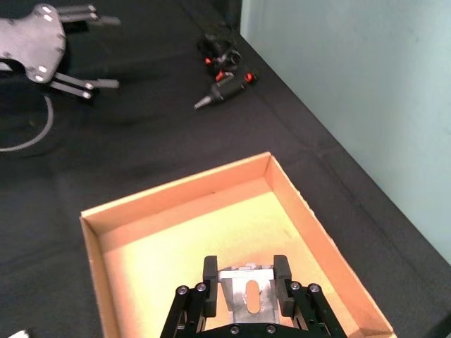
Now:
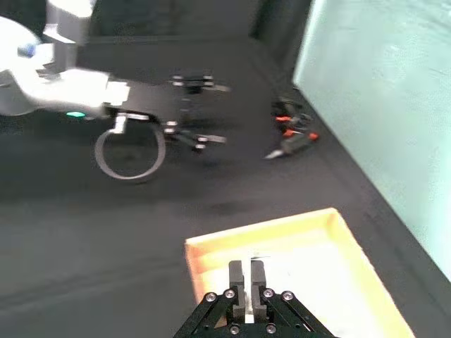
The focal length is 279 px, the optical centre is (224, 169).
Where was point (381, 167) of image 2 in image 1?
[341, 110]
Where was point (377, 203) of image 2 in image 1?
[324, 142]
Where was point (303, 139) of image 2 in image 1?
[236, 80]
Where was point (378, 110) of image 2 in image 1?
[331, 47]
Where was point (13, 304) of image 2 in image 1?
out of view
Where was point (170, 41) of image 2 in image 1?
out of view
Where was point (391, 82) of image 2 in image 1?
[340, 12]
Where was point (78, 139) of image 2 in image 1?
out of view
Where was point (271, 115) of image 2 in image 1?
[201, 60]
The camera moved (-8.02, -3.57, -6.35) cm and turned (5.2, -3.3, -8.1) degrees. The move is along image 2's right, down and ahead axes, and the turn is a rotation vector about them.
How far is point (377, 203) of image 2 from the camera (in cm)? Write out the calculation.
Match in image 1: (324, 142)
Lens distortion: small
With the camera's turn undone = (324, 142) rotated by (-5.2, 3.3, 8.1) degrees = (343, 183)
Disparity in x = 343 - 377 = -34 px
Pixels from centre = 343 - 224 = 119 px
Depth = (focal length * move right - pixels from centre * move ahead) / disparity = (279 * (-8.02) - 119 * (-6.35)) / (-34) = (-2237.58 - (-755.65)) / (-34) = -1481.93 / (-34) = 43.6 cm
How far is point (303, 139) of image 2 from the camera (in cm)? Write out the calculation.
Match in image 1: (236, 80)
Lens distortion: small
With the camera's turn undone = (236, 80) rotated by (-5.2, 3.3, 8.1) degrees = (262, 110)
Disparity in x = 262 - 303 = -41 px
Pixels from centre = 262 - 224 = 38 px
Depth = (focal length * move right - pixels from centre * move ahead) / disparity = (279 * (-8.02) - 38 * (-6.35)) / (-41) = (-2237.58 - (-241.3)) / (-41) = -1996.28 / (-41) = 48.7 cm
